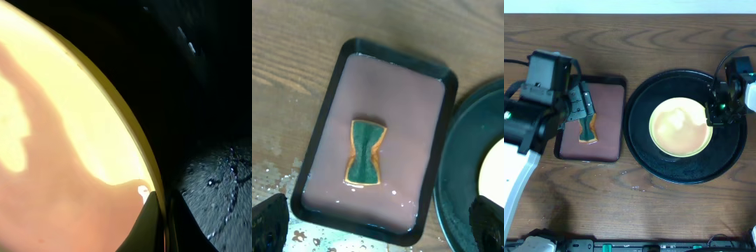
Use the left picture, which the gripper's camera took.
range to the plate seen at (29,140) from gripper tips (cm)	8
